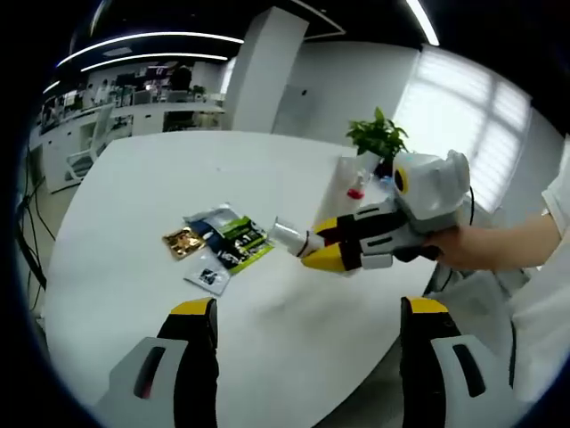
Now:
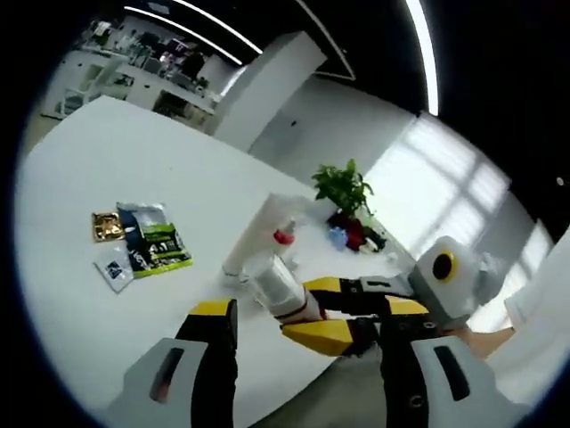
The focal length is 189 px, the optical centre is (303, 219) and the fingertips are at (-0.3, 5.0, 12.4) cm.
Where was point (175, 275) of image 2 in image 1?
[266, 259]
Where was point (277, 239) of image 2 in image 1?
[351, 196]
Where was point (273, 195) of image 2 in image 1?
[342, 158]
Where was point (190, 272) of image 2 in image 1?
[278, 252]
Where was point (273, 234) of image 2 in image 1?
[347, 192]
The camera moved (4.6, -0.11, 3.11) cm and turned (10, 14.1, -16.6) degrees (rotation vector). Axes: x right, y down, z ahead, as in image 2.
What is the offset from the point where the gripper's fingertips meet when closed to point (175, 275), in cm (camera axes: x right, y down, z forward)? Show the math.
In image 1: (266, 259)
Lens distortion: too large to triangulate
Depth ≈ 23.5 cm
Right of the camera ≈ -20.0 cm
Down from the camera ≈ 8.6 cm
Offset = (right, down, depth) − fingertips = (-20.0, 8.6, 23.5) − (-0.3, 5.0, 12.4) = (-19.7, 3.6, 11.1) cm
Would closing now pinch that exact spot? no
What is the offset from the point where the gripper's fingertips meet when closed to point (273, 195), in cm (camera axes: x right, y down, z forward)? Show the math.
In image 1: (342, 158)
Lens distortion: too large to triangulate
Depth ≈ 23.3 cm
Right of the camera = (x − centre x) × depth ÷ focal length = (273 − 303) × 23.3 ÷ 189 = -3.7 cm
Down from the camera = (y − centre y) × depth ÷ focal length = (195 − 219) × 23.3 ÷ 189 = -3.0 cm
Offset = (right, down, depth) − fingertips = (-3.7, -3.0, 23.3) − (-0.3, 5.0, 12.4) = (-3.4, -8.0, 10.9) cm
Would closing now pinch that exact spot? no
